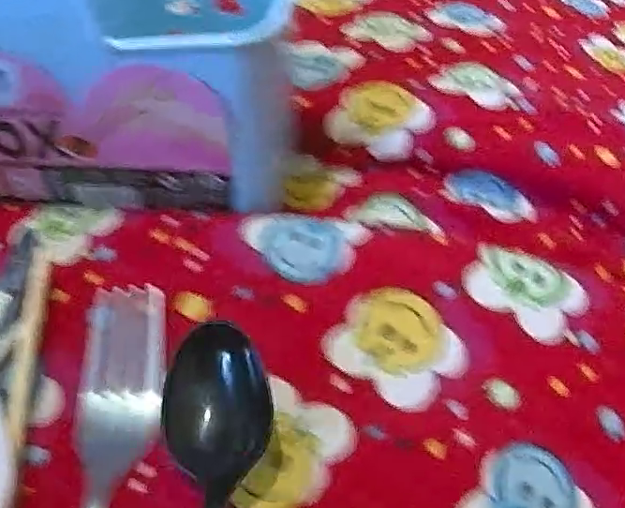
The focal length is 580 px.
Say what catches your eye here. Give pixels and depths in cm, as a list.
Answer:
- tabletop (580,290): 18.0 cm
- dark spoon (216,402): 12.7 cm
- blue utensil box (52,73): 16.2 cm

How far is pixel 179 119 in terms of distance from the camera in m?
0.177

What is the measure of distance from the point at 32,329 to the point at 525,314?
0.153m

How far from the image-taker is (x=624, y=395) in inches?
6.23

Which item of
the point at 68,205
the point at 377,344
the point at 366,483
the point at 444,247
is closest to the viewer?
the point at 366,483

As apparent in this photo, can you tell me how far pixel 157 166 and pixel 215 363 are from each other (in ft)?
0.290

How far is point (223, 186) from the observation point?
200 millimetres

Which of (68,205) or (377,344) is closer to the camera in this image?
(377,344)

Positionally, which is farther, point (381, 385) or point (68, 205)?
point (68, 205)

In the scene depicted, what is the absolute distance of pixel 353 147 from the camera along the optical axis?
0.242 metres

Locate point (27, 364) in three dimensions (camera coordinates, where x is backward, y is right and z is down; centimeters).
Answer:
(-15.3, -8.4, 3.0)

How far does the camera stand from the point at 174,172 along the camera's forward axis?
0.645 feet

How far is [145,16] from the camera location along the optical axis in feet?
0.669

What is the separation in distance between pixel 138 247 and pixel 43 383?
0.188 feet

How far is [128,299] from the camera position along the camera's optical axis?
178 mm

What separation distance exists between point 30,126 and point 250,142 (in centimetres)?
7.5

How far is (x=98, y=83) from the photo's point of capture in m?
0.166

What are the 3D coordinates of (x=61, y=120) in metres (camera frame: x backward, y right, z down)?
(-0.178, -0.080, -0.049)
